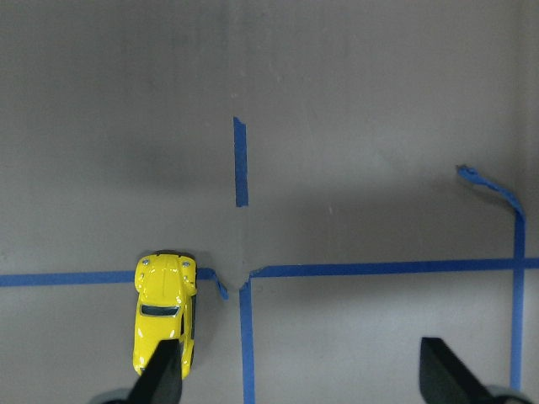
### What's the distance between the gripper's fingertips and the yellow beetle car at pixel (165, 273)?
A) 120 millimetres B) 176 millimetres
B

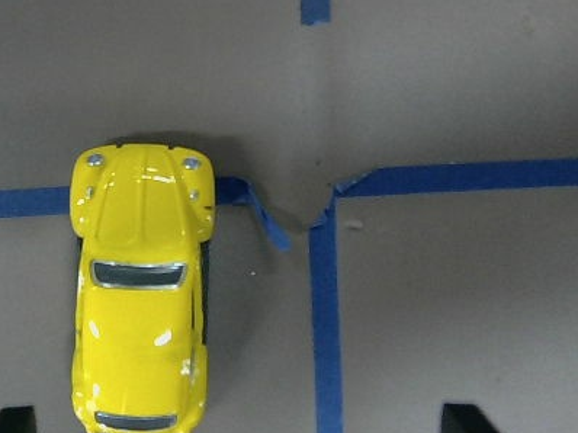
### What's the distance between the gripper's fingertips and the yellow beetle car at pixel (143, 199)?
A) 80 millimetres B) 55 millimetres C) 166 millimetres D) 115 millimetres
A

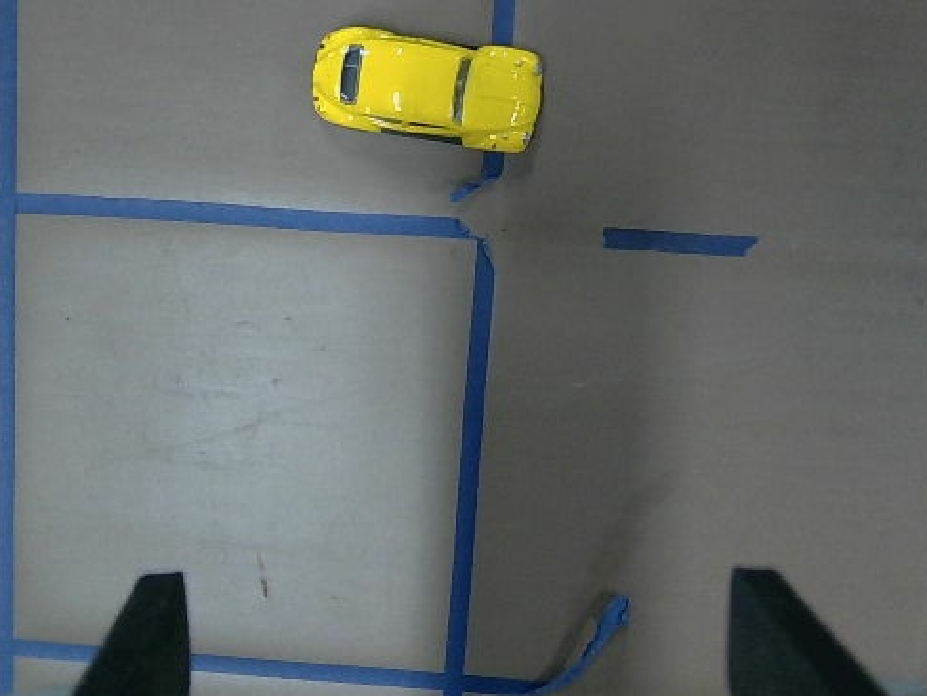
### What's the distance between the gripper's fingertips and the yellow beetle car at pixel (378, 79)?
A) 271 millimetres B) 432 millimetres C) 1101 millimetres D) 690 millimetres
A

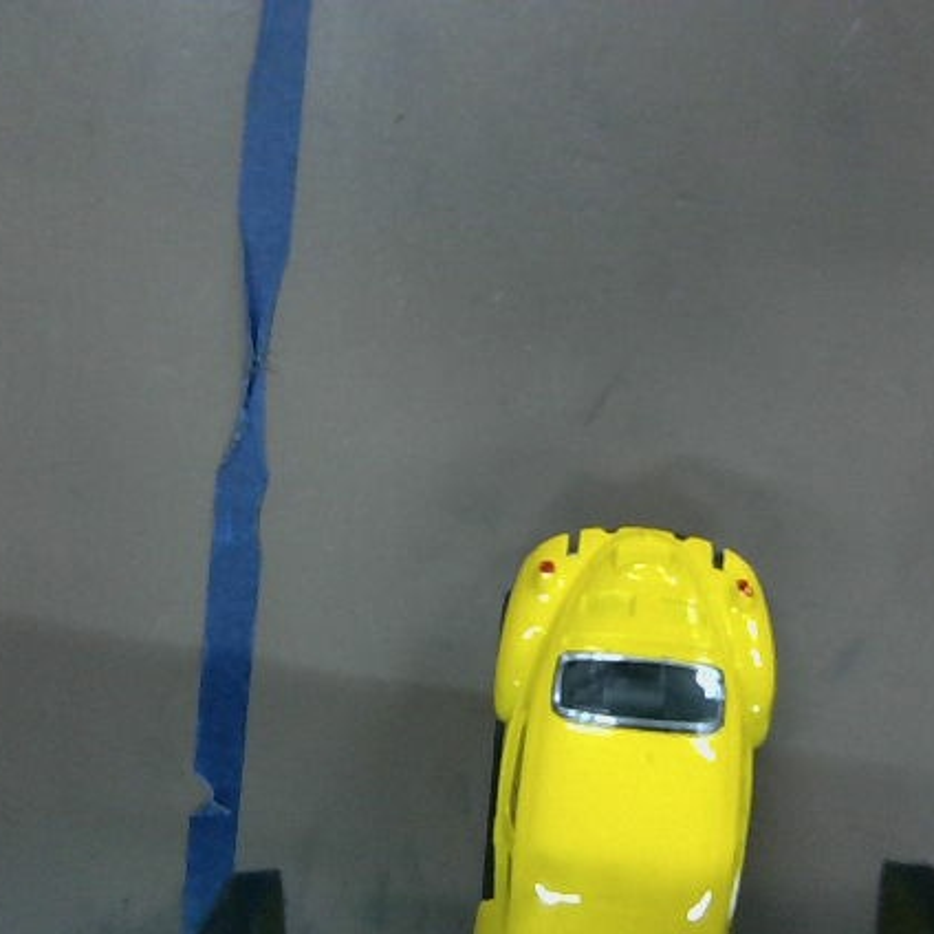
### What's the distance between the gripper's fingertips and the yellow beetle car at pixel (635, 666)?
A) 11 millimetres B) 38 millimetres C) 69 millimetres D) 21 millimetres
B

